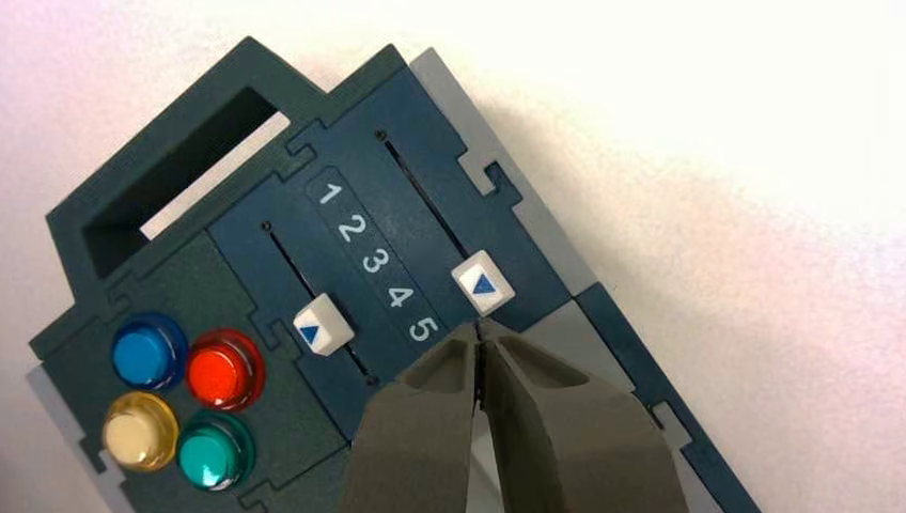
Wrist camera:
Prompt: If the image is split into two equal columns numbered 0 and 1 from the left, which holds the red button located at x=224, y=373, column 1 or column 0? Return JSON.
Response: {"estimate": "column 0"}

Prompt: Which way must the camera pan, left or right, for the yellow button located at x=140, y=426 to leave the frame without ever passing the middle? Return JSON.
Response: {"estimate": "right"}

